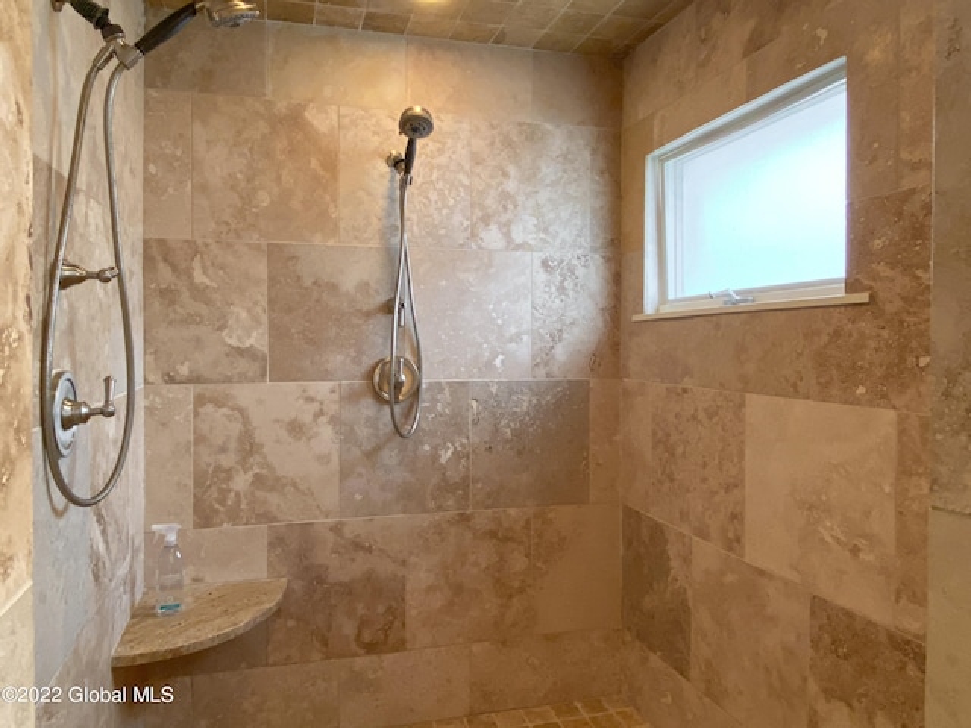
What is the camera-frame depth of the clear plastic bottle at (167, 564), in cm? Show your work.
Edges: (166, 523), (170, 614)
Physical size across the view ≈ 28.0 cm
Size in the image = √((170 − 166)² + (614 − 523)²) = 91 px
Focal length ≈ 620 px
Distance = focal length × physical size / size in the image = 620 × 28.0 / 91 = 190.8 cm
